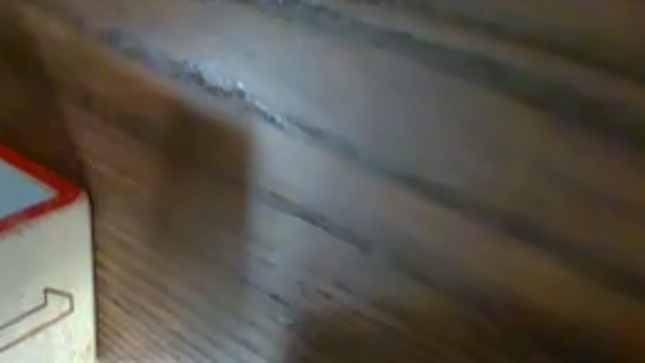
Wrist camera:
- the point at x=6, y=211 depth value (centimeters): 10
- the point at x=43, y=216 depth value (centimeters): 10
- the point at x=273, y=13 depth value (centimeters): 8
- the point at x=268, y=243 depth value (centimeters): 9
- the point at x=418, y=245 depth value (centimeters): 8
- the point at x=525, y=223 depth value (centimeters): 7
